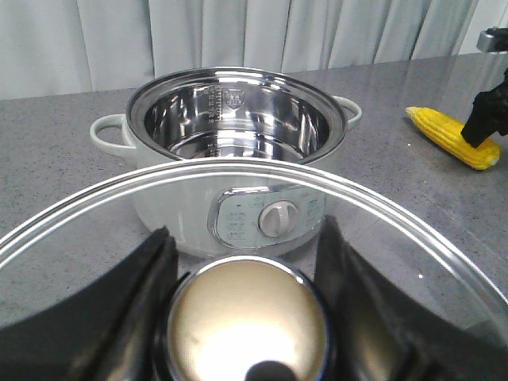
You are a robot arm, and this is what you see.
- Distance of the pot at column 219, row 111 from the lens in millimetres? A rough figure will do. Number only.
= 521
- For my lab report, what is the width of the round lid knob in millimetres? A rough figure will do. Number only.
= 40
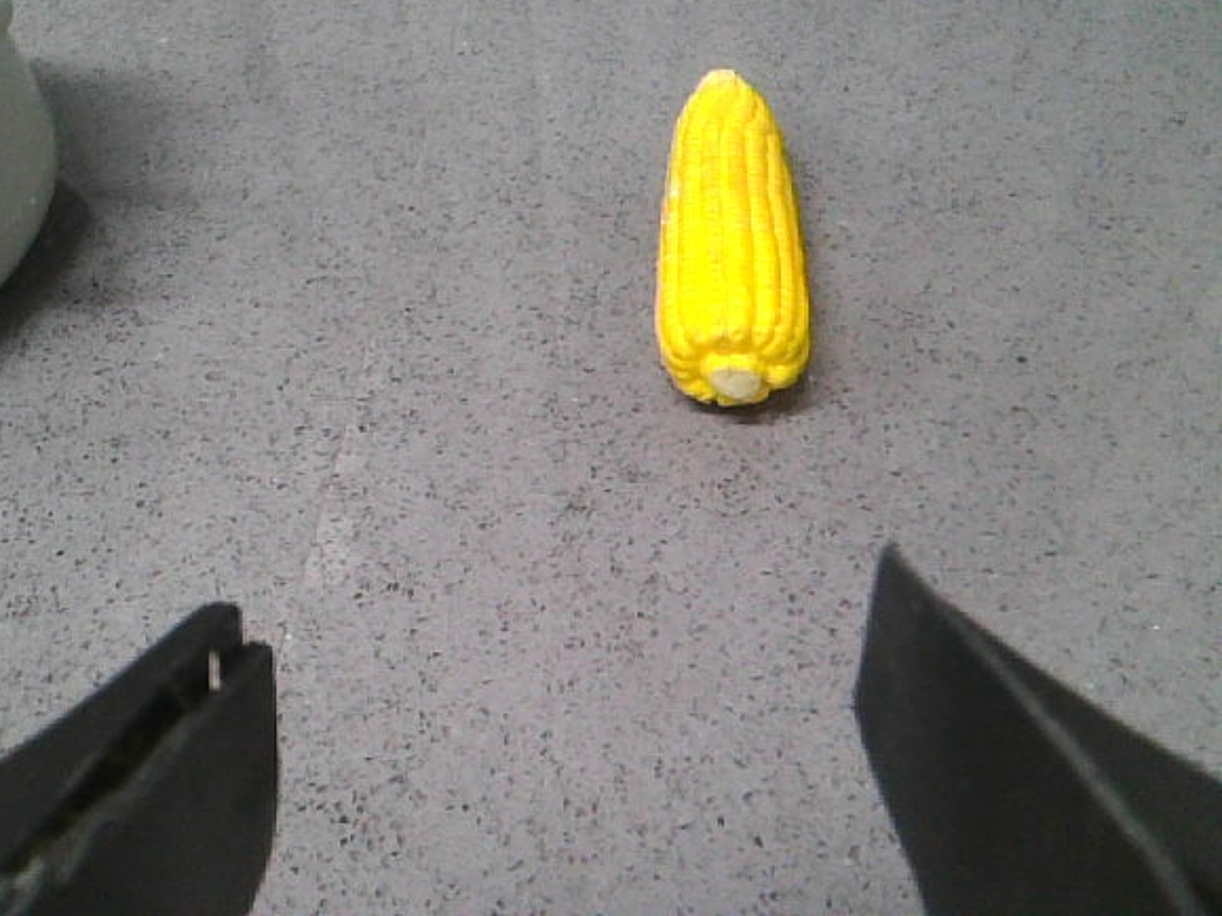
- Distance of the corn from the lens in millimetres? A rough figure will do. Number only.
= 339
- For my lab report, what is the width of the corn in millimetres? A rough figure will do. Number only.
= 48
